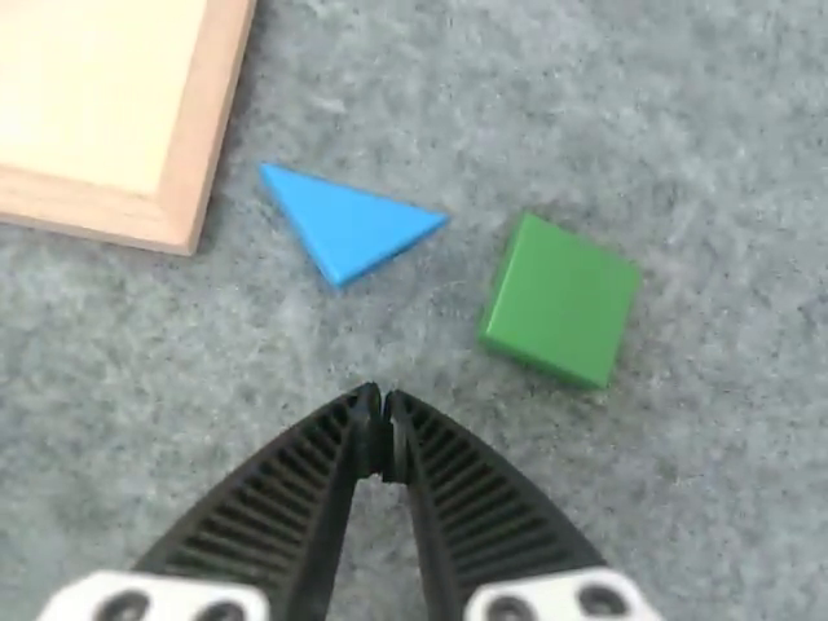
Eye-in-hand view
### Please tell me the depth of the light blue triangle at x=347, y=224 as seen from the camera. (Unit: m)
0.144

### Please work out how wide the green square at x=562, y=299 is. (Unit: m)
0.036

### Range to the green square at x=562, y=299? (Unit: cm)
15.2

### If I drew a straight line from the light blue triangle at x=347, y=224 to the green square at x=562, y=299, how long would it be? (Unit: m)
0.058

